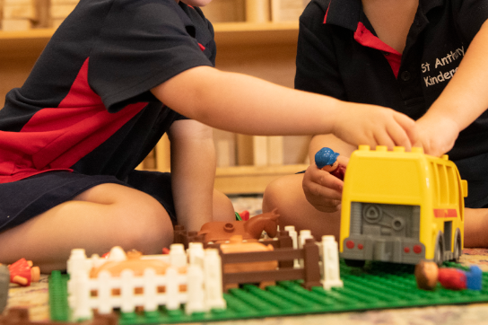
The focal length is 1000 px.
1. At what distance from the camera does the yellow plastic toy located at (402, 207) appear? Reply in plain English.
89.2 centimetres.
